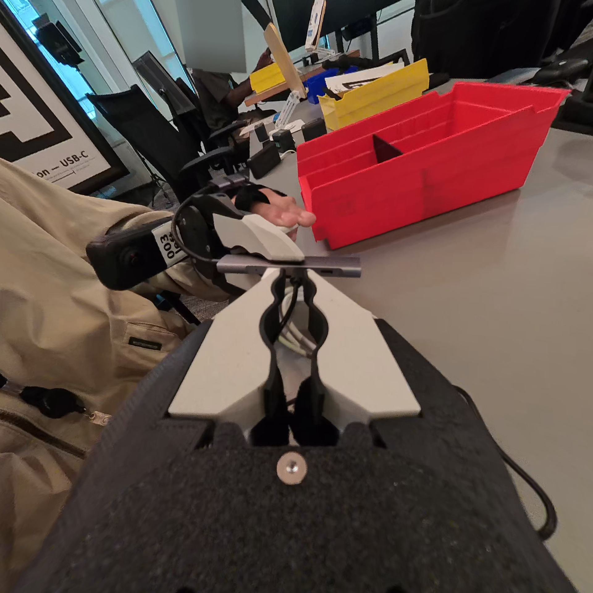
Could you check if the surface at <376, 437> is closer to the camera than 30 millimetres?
No
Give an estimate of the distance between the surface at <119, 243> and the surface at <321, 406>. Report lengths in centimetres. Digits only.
21.0
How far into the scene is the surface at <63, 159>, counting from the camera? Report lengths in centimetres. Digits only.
48.4
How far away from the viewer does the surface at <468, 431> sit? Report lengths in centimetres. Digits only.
5.9
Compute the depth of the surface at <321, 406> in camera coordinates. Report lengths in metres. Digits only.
0.073
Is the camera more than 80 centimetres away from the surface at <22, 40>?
No
